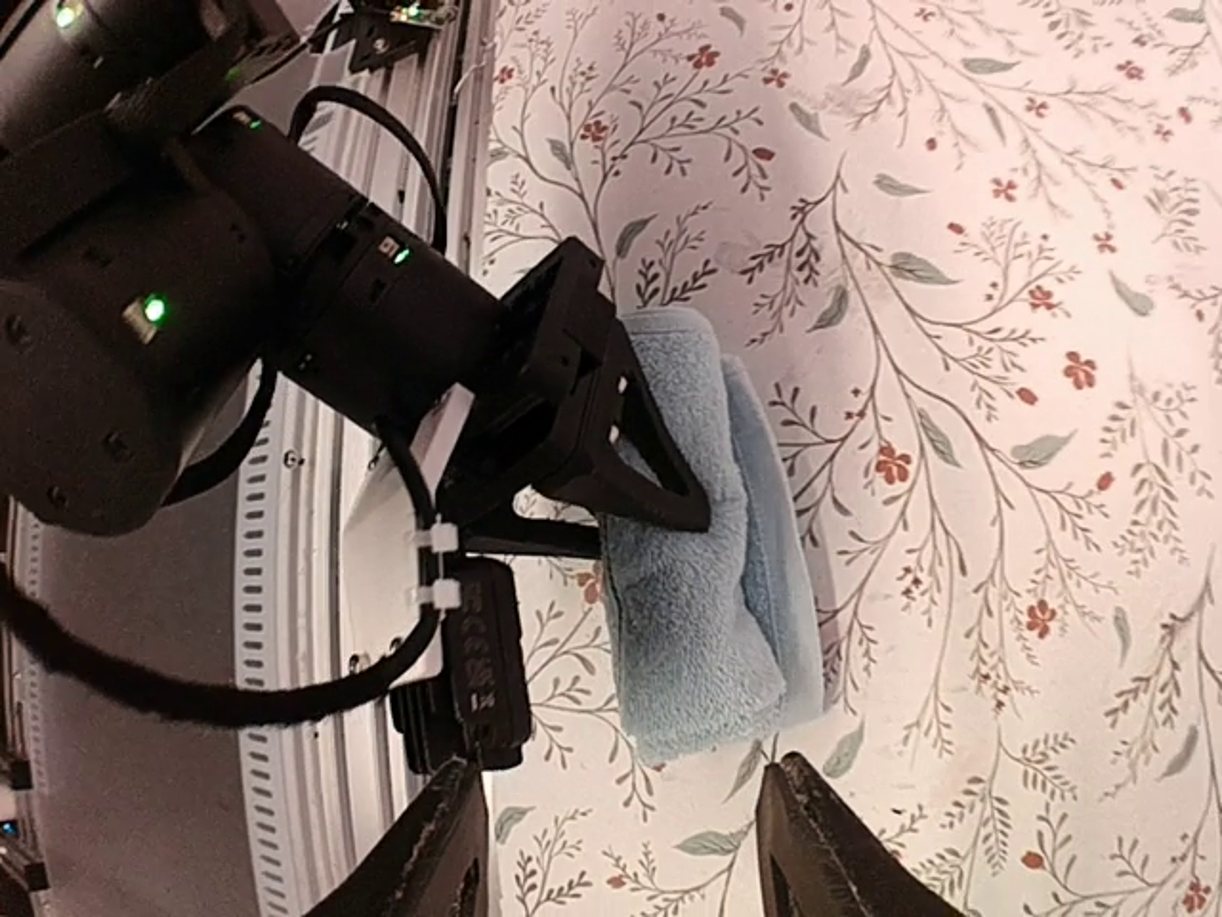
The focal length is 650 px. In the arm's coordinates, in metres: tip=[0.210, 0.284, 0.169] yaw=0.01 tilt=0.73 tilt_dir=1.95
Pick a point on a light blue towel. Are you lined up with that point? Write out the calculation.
Light blue towel: at (707, 606)
Going straight down, the gripper lands at: (729, 692)
Offset right in the picture ≈ -0.007 m
Offset up in the picture ≈ 0.028 m
Picture right, in the arm's axes = (cos(yaw), sin(yaw)) = (cos(0.01), sin(0.01)) = (1.000, 0.010)
Picture up, in the arm's axes = (-sin(yaw), cos(yaw)) = (-0.010, 1.000)
Move = offset right × picture right + offset up × picture up = -0.007 × (1.000, 0.010) + 0.028 × (-0.010, 1.000) = (-0.007, 0.028) m
New position = tip + move = (0.210, 0.284) + (-0.007, 0.028) = (0.203, 0.312) m
Distance to move = √((-0.007)² + 0.028²) = 0.029 m
Lined up (within 0.02 m)? 0.029 ≥ 0.02, so no
